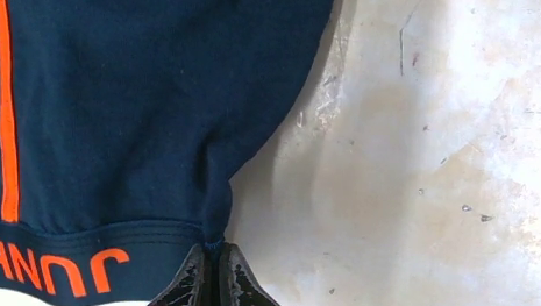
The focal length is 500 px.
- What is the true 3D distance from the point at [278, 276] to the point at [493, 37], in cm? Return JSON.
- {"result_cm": 9.4}
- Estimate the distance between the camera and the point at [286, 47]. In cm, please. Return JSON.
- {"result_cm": 14.6}
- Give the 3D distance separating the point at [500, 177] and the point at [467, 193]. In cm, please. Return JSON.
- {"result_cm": 0.9}
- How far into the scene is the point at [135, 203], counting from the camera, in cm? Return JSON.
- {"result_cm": 16.9}
